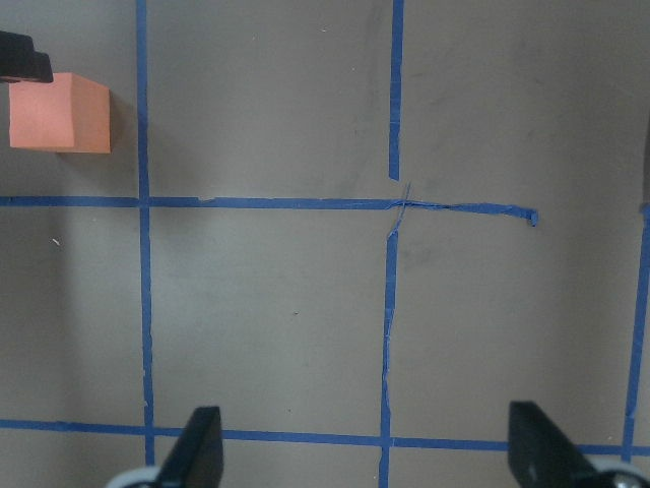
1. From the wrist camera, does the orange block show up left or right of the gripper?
left
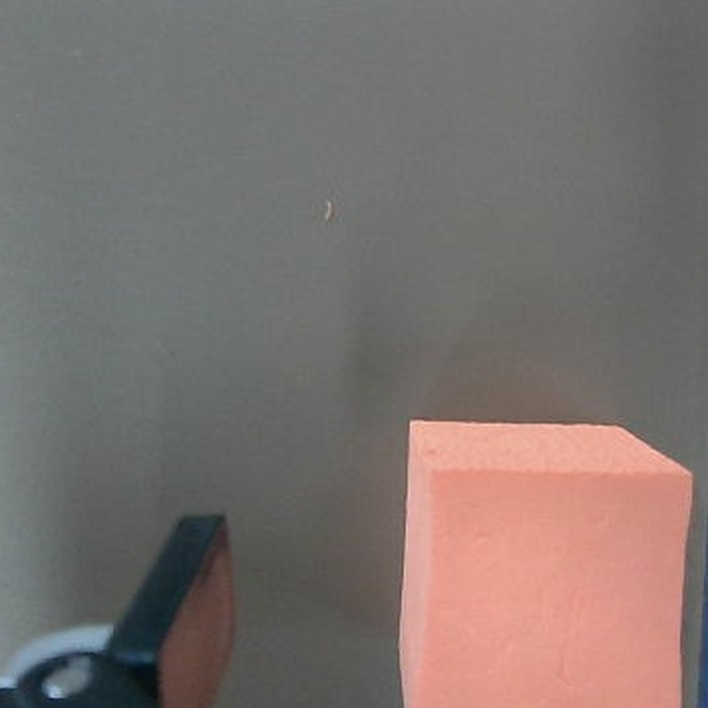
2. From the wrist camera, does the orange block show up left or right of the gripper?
right
